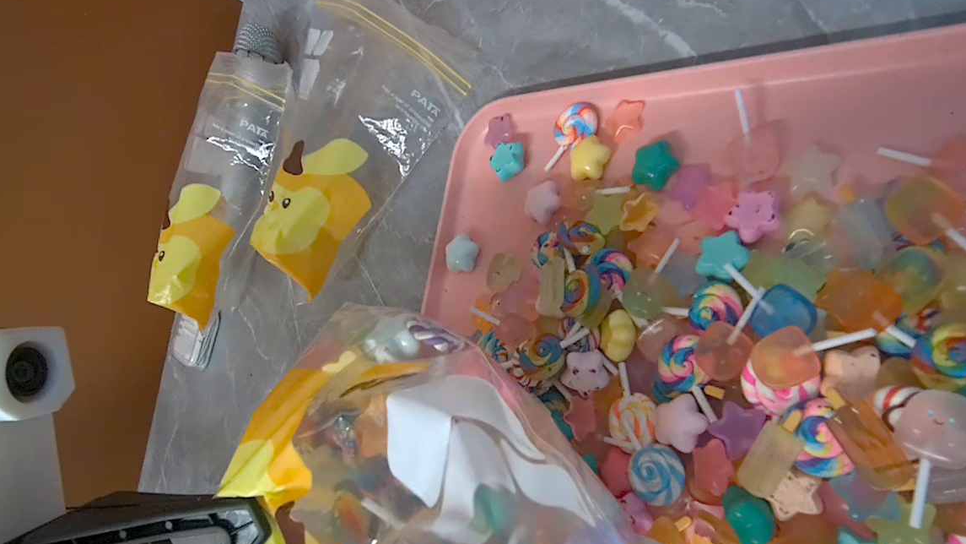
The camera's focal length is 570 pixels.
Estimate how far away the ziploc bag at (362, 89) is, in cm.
39.3
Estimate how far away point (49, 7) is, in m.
0.55
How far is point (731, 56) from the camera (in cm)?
28.7
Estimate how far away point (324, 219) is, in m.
0.41
